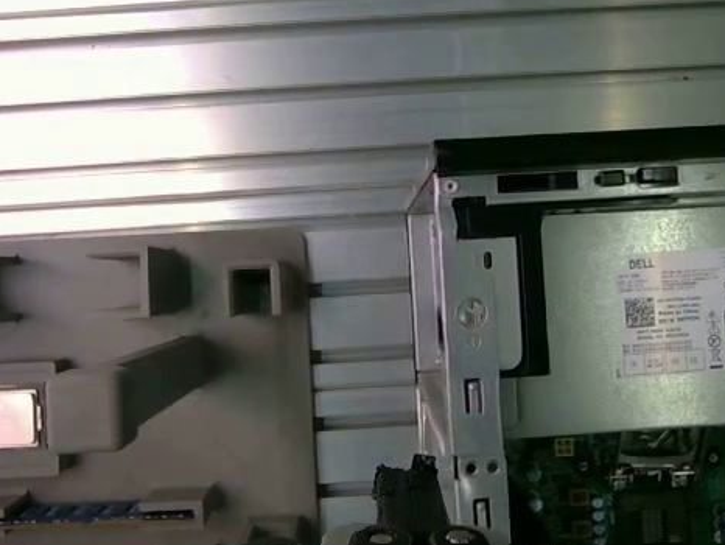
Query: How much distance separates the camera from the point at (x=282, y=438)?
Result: 36.7 centimeters
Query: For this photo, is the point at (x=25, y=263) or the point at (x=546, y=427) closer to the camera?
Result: The point at (x=546, y=427)
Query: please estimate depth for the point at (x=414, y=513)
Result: 13.7 centimeters
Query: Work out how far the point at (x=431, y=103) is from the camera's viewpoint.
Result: 37.1 centimeters
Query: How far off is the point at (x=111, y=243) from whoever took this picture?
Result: 36.9 centimeters
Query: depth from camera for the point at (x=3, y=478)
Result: 36.7 centimeters
